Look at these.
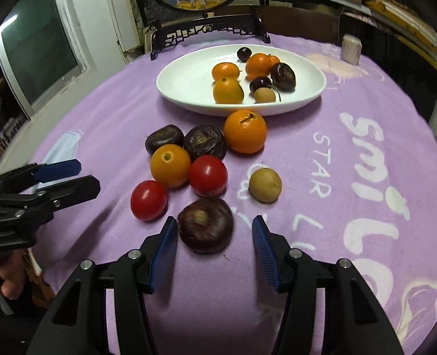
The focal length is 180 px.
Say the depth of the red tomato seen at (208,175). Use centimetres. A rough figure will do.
13 cm
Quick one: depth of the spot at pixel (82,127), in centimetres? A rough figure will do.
24 cm
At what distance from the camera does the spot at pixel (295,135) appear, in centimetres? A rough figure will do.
17 cm
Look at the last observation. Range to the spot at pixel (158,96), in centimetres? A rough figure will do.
25 cm
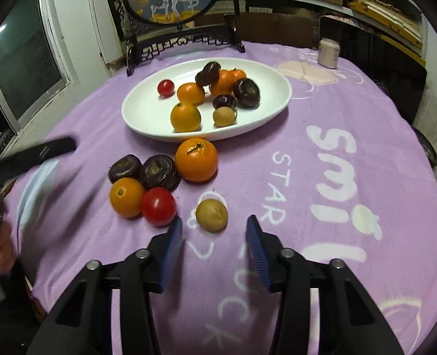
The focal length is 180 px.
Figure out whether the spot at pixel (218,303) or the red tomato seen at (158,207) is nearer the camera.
the spot at pixel (218,303)
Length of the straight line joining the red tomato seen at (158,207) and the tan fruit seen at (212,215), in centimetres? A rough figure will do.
4 cm
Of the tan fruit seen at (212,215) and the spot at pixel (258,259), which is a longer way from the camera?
the tan fruit seen at (212,215)
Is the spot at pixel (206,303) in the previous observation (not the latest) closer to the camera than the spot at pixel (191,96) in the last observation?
yes
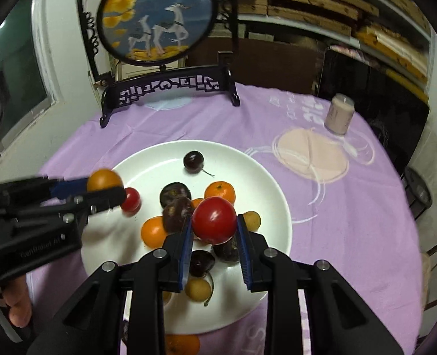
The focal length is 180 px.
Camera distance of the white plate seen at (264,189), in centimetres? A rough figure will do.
22 cm
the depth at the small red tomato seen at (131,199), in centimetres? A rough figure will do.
20 cm
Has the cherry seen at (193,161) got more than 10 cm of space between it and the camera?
yes
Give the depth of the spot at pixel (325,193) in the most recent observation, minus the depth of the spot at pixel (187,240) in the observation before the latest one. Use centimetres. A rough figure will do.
10 cm
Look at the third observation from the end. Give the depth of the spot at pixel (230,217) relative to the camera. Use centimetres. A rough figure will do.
11 cm
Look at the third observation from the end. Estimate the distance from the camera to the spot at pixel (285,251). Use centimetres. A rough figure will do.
8 cm
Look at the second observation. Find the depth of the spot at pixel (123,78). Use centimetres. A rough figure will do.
44 cm
